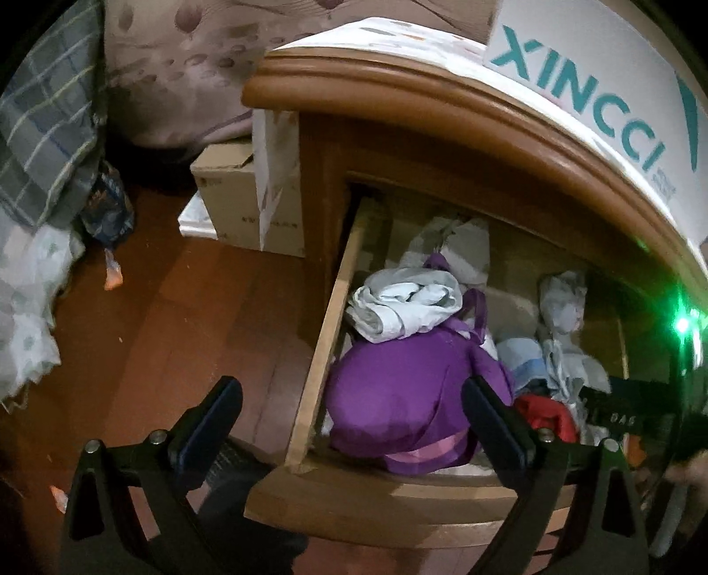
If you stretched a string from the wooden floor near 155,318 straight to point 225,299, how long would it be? about 19 cm
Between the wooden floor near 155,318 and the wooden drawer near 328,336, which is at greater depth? the wooden floor
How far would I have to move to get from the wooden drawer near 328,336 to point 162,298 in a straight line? about 55 cm
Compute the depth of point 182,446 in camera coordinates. about 6 cm
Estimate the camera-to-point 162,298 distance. about 53 cm
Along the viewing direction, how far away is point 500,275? about 32 cm
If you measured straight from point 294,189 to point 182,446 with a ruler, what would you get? about 44 cm
